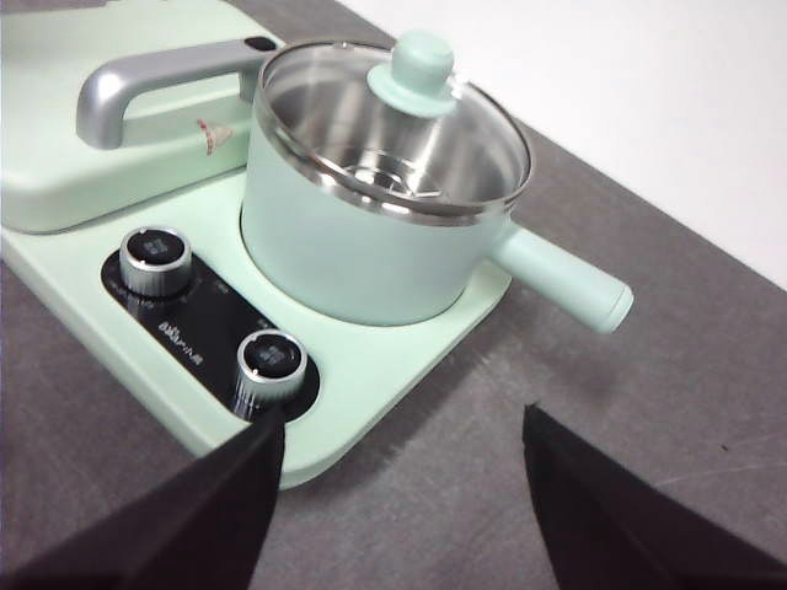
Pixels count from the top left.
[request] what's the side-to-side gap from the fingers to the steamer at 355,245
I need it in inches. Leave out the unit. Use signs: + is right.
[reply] -1.0
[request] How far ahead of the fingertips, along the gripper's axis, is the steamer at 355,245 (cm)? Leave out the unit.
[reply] 16.2
